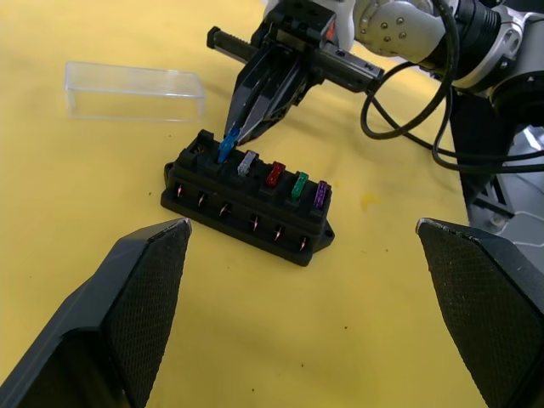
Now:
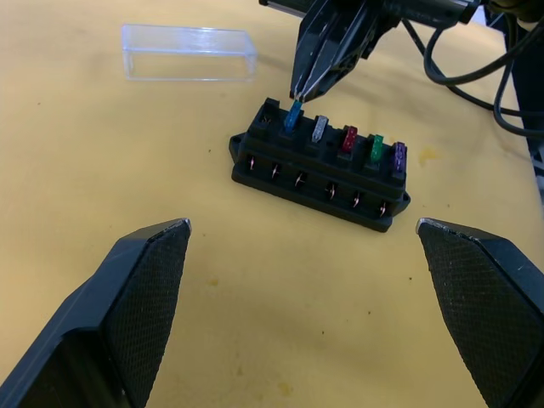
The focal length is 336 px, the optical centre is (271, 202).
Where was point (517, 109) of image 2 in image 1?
[453, 150]
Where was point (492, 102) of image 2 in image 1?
[432, 143]
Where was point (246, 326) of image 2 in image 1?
[168, 356]
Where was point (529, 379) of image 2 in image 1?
on the gripper
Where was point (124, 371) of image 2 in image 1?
on the gripper
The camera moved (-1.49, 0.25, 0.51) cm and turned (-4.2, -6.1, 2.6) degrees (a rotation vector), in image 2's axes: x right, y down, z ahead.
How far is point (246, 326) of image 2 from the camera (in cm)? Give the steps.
In image 1: (168, 356)
Lens distortion: small
Without the rotation = (168, 356) rotated by (4.2, 6.1, -2.6) degrees = (215, 327)
Disparity in x = 215 - 246 = -31 px
Pixels from centre = 215 - 271 = -56 px
Depth = (focal length * move right - pixels from centre * move ahead) / disparity = (336 * (-1.49) - (-56) * 0.51) / (-31) = (-500.64 - (-28.56)) / (-31) = -472.08 / (-31) = 15.2 cm
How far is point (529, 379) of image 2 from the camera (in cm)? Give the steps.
In image 1: it moves with the camera, so can't triangulate
Estimated depth ~ 6.0 cm
